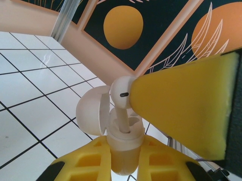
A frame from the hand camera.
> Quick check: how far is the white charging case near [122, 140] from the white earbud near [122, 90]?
2.5 cm
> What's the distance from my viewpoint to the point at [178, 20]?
56.1 cm
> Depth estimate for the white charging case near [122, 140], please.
7.3 cm
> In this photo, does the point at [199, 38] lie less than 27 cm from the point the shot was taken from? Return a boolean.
false
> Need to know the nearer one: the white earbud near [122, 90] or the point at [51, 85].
the white earbud near [122, 90]
